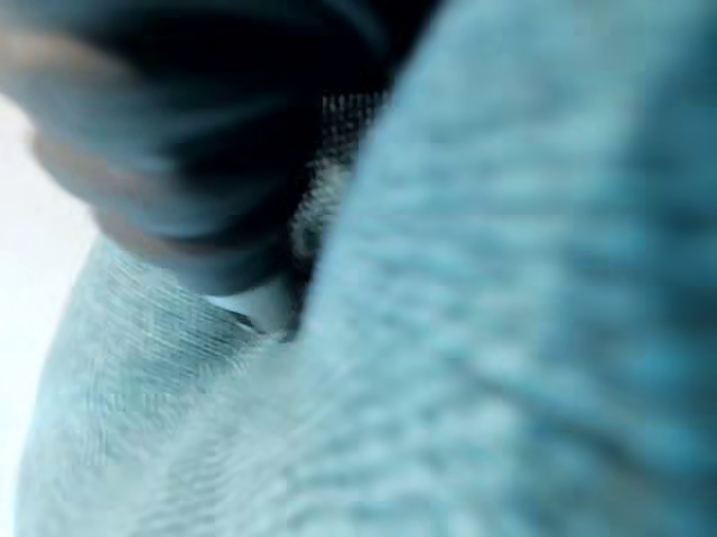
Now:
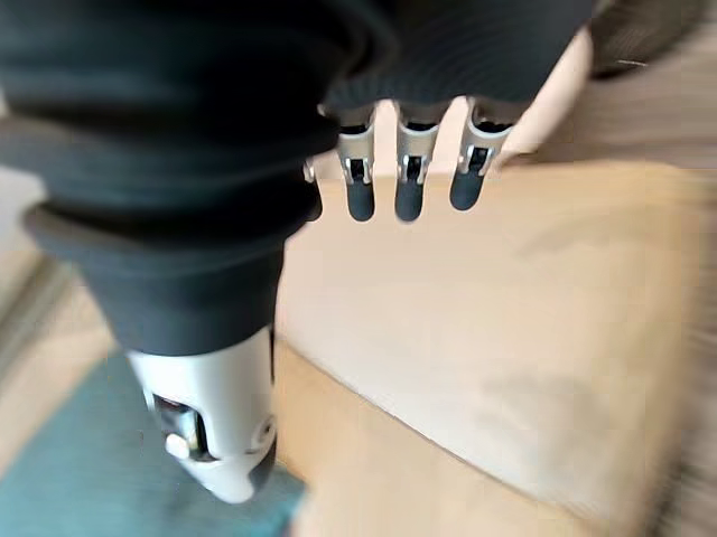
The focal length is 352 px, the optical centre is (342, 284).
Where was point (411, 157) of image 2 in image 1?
moved
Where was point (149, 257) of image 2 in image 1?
moved
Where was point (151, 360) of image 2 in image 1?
on the gripper
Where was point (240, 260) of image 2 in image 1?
on the gripper
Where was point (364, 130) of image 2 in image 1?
moved
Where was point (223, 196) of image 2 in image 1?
on the gripper
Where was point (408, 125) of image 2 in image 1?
moved
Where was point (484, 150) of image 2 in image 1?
moved
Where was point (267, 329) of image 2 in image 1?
on the gripper
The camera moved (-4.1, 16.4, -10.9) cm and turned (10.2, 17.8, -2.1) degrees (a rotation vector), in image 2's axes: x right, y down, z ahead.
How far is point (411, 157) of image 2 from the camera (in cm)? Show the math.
Same point in image 1: it moved, so can't triangulate
Depth ≈ 14.9 cm
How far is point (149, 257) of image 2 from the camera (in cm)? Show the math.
Same point in image 1: it moved, so can't triangulate
Depth ≈ 5.3 cm
